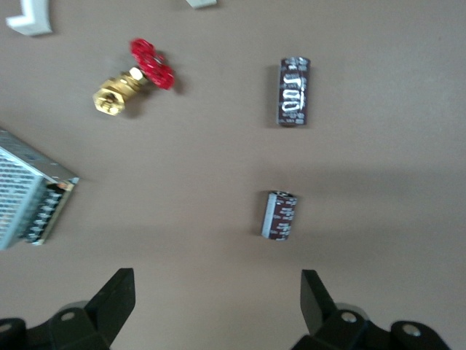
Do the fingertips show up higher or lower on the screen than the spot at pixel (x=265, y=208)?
lower

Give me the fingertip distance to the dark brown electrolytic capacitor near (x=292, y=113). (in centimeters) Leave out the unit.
17.4

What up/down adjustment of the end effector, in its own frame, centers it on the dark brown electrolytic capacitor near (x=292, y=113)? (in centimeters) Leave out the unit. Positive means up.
11.4

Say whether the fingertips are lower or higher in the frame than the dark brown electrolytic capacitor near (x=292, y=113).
lower

